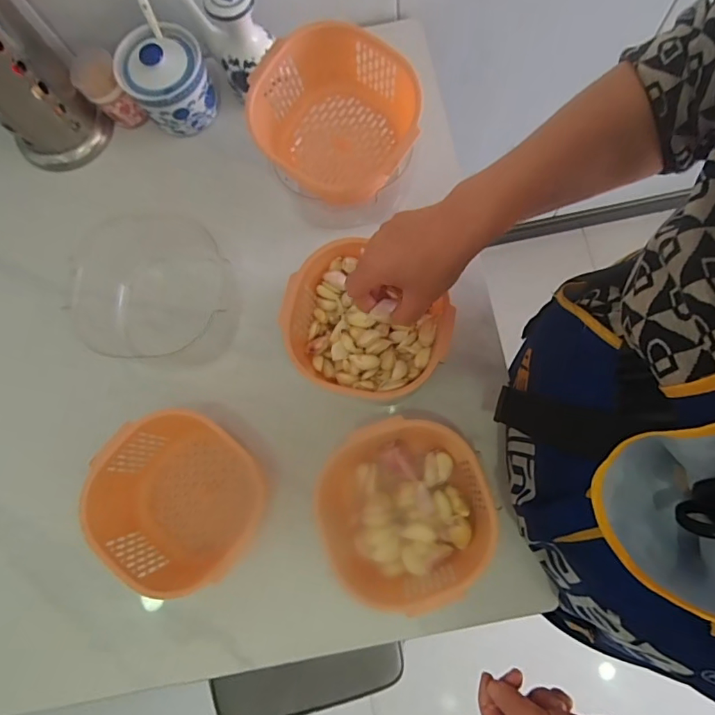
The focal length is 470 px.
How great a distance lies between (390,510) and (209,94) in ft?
1.68

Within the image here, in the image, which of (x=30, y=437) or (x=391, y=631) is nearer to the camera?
(x=391, y=631)

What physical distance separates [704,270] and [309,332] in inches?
14.23

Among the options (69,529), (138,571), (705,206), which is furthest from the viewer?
(69,529)

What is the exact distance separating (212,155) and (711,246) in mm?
546

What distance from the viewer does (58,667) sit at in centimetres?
48.0

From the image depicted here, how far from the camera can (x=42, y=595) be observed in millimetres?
499

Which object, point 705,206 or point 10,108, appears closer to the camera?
point 705,206

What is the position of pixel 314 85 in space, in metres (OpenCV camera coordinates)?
(-0.043, -0.286, 0.515)

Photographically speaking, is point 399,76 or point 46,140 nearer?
point 399,76

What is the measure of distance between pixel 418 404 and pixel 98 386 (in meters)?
0.36

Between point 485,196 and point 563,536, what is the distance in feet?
0.80

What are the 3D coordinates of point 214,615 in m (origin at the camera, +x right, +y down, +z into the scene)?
(-0.146, 0.268, 0.492)

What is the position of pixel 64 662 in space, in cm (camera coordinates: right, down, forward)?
(-28.9, 30.5, 48.2)

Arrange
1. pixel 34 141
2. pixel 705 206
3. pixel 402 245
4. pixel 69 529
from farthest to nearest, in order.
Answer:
pixel 34 141, pixel 69 529, pixel 402 245, pixel 705 206

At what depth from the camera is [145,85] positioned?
538mm

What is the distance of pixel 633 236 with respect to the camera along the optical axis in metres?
1.06

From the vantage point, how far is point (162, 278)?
562 millimetres

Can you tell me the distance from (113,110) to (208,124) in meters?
0.10

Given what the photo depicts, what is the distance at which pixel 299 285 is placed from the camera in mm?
477

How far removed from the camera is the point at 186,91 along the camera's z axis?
0.54 metres

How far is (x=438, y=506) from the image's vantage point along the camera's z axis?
454 mm

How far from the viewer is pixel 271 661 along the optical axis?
1.528 ft
